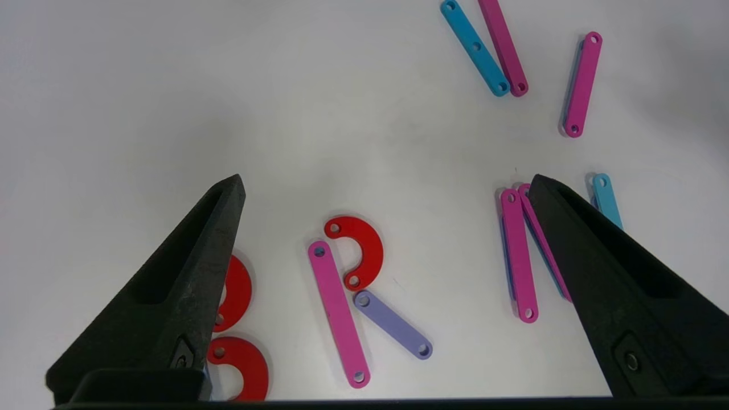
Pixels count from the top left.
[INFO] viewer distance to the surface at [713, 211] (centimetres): 41.9
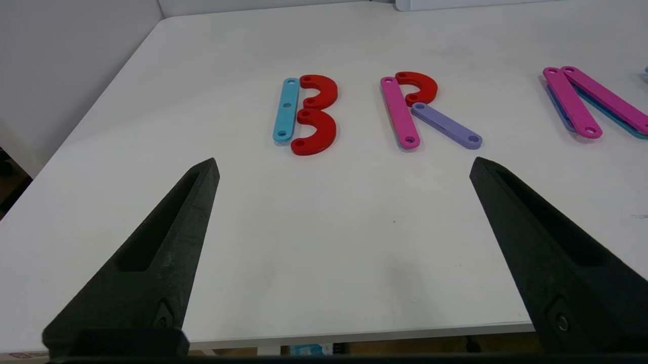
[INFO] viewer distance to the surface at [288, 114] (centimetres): 35.6
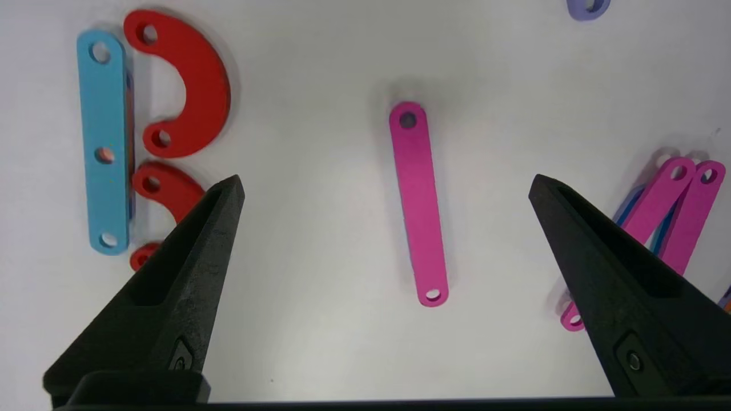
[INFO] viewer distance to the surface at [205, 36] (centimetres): 18.3
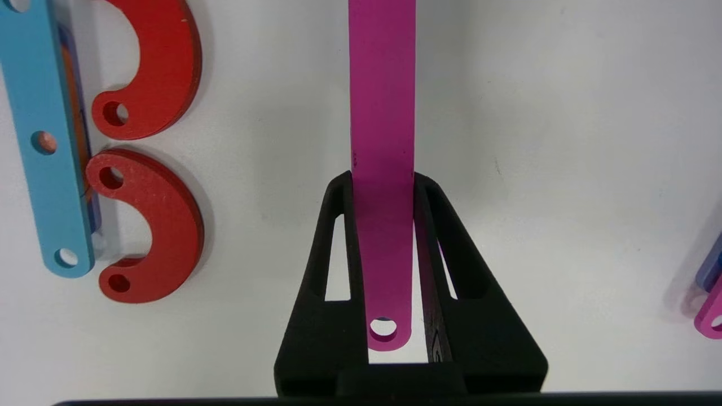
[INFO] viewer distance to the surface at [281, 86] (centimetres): 14.8
